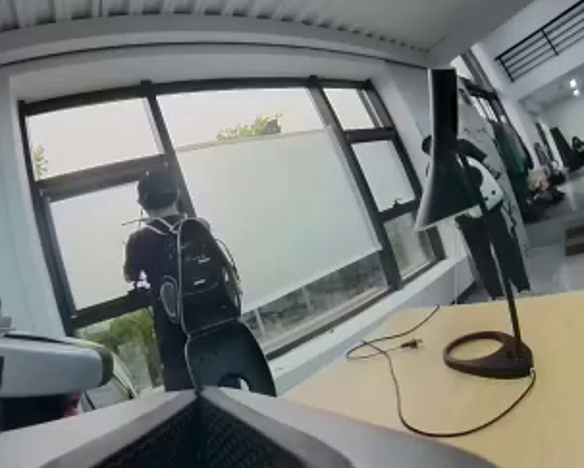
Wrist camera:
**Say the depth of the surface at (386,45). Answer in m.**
about 3.206 m

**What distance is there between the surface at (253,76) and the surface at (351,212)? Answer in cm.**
about 151.4 cm

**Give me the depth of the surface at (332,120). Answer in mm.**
about 2833 mm

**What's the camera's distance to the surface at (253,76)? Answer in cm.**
about 248.2 cm

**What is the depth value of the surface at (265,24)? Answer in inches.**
about 85.8 in

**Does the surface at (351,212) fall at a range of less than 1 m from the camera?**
no

